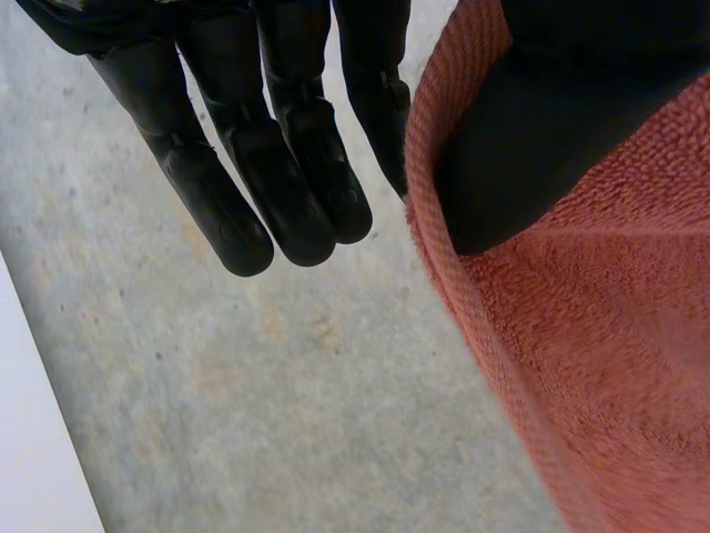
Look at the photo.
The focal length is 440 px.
real distance the surface at (19,450) to the surface at (129,443) (centimeters) = 11
the surface at (6,393) depth (centimeters) = 48
the surface at (129,443) z distance from camera (centimeters) = 51
the surface at (6,393) / the surface at (134,223) distance (centimeters) = 24
